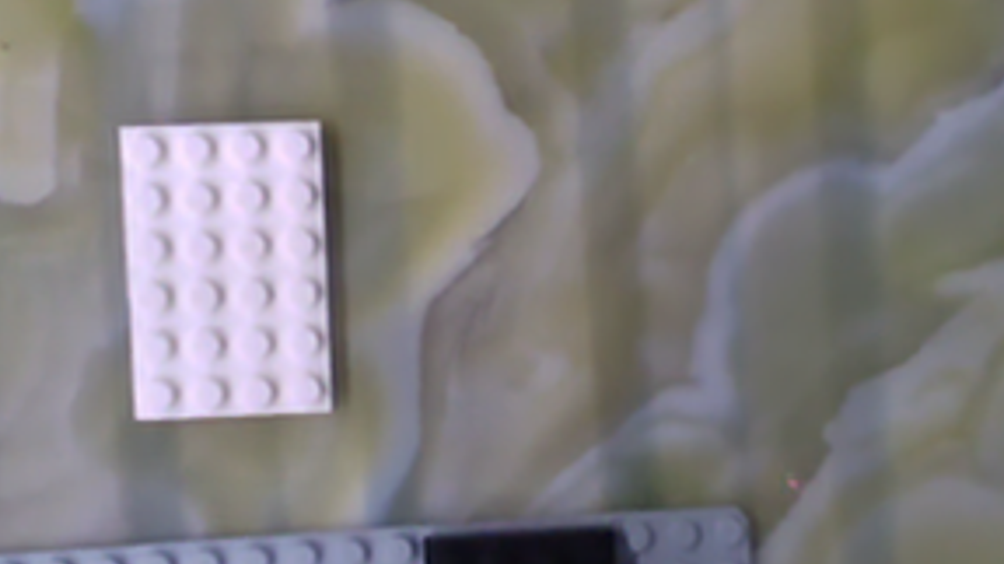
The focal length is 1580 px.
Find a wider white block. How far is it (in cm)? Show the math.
Location: (229, 274)
Edge pixels: (222, 123), (234, 414)
Size in pixels = sqrt((234 - 222)^2 + (414 - 123)^2) = 291 px
Physical size ≈ 4.7 cm
Depth = focal length * physical size / size in pixels = 1580 * 4.7 / 291 = 25.5 cm
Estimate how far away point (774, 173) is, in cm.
26.5
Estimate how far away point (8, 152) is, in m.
0.257
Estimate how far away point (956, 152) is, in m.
0.267
